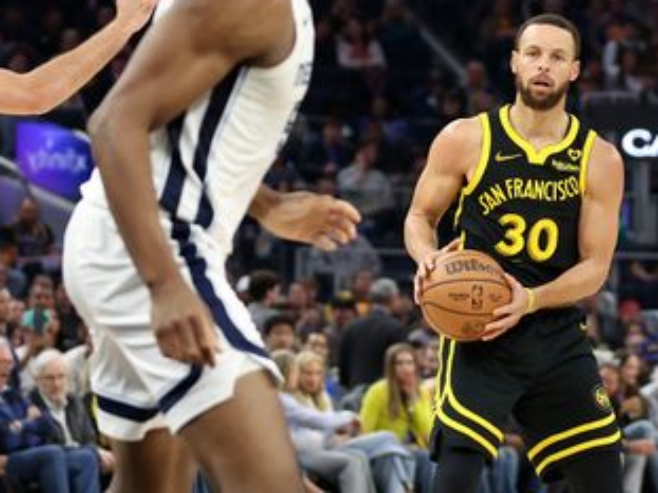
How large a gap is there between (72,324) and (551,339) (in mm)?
18325

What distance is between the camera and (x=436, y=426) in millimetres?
14488

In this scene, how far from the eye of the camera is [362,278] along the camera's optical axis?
3870cm

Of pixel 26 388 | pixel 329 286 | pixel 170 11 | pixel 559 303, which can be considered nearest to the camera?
pixel 170 11

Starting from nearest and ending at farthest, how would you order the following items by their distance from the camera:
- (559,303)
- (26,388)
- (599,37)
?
(559,303)
(26,388)
(599,37)

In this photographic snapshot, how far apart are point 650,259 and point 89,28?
22.1 feet

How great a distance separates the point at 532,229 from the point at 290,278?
88.9 ft

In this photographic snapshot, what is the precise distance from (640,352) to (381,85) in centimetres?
1232

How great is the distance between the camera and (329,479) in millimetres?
30368

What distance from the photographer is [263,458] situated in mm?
10214

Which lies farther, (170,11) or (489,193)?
(489,193)

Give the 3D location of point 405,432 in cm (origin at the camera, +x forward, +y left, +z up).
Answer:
(3152, -48, -117)

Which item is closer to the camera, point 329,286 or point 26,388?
point 26,388

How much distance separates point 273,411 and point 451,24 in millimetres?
44229

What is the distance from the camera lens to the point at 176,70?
33.4 feet

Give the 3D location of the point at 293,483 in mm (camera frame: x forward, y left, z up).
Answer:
(10273, 74, -485)

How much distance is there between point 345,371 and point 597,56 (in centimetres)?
1972

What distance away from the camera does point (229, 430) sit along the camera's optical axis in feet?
33.5

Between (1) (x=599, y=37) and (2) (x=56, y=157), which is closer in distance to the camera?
(2) (x=56, y=157)

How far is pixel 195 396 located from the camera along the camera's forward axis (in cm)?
1022

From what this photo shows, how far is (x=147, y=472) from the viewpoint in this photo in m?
11.1

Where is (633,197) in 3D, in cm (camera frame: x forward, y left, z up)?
(4691, -285, 46)

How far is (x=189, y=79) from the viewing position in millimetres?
10178
